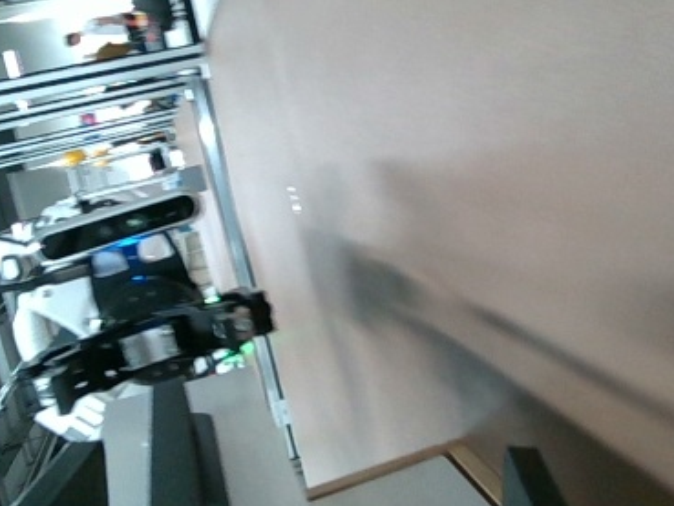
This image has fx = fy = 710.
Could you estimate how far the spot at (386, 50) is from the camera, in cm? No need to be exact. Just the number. 39
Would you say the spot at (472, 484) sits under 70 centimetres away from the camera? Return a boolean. True
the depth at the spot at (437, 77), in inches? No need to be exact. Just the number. 13
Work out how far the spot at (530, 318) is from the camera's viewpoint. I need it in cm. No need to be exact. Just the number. 30
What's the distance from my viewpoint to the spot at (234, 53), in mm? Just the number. 966
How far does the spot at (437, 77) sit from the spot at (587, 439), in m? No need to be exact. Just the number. 0.17
